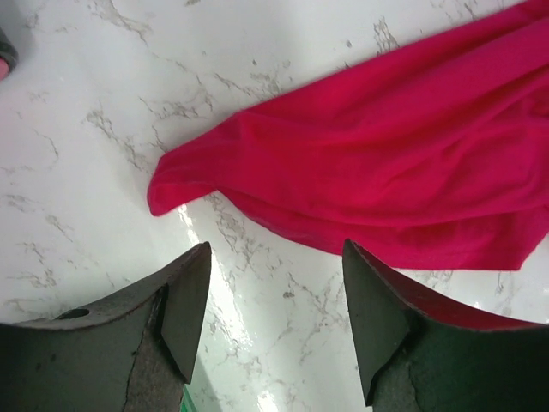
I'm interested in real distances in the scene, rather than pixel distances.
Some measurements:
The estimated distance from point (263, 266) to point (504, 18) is 11.8 inches.
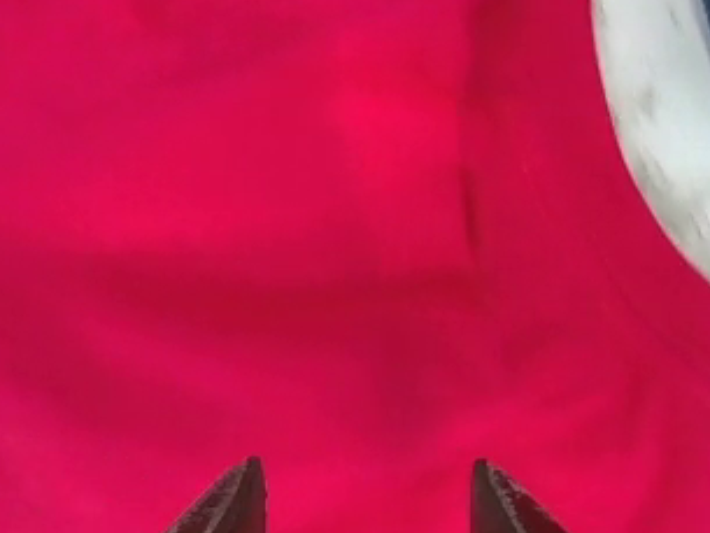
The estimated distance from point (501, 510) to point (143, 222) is 6.5 inches.
